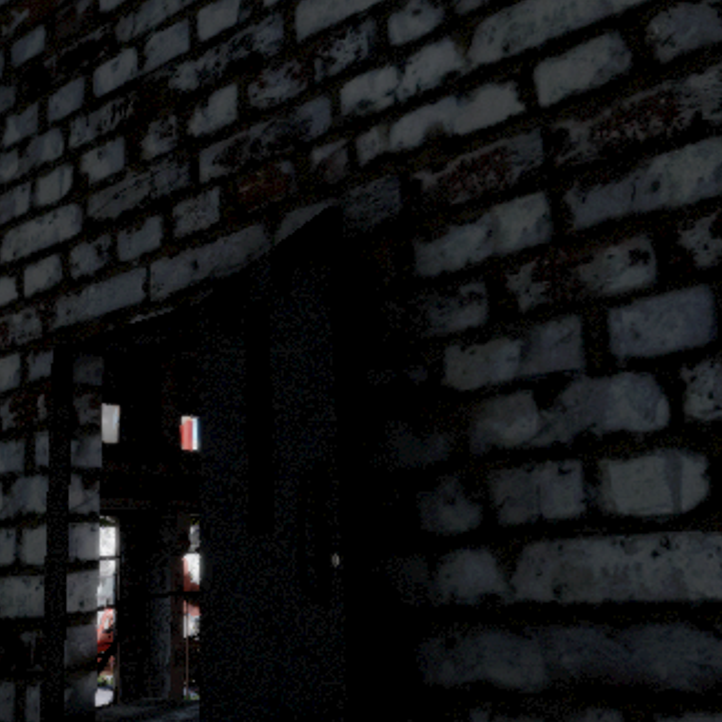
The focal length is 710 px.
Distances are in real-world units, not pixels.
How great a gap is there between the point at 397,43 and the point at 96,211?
6.39ft

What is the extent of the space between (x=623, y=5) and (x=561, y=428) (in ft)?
4.92

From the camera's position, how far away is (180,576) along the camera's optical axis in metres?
16.7

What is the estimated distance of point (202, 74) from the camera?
3775 mm

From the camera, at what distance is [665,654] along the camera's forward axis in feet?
6.47

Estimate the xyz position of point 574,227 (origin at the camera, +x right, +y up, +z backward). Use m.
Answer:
(0.75, 0.46, -2.42)

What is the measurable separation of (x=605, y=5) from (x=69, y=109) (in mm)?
3153

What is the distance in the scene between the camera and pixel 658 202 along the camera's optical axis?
225cm

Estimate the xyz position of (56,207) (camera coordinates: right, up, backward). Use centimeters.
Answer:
(-166, 85, -433)

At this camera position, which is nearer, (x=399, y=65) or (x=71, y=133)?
(x=399, y=65)

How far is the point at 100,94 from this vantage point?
4270 millimetres

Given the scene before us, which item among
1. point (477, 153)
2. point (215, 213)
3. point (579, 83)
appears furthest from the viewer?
point (215, 213)

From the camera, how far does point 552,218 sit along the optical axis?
2.47 m

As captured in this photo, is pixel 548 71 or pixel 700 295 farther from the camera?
pixel 548 71

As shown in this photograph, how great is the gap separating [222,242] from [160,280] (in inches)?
16.9

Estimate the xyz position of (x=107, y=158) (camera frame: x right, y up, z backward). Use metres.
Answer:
(-1.32, 1.07, -4.13)

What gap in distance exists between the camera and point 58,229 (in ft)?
14.0

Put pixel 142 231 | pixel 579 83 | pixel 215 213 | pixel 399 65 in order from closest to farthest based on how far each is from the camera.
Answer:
1. pixel 579 83
2. pixel 399 65
3. pixel 215 213
4. pixel 142 231

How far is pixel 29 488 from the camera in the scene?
402 centimetres

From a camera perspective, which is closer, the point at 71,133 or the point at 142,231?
the point at 142,231

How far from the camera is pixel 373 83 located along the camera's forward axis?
3.09 metres

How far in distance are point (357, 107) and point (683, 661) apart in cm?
248

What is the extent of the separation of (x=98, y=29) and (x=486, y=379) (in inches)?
130
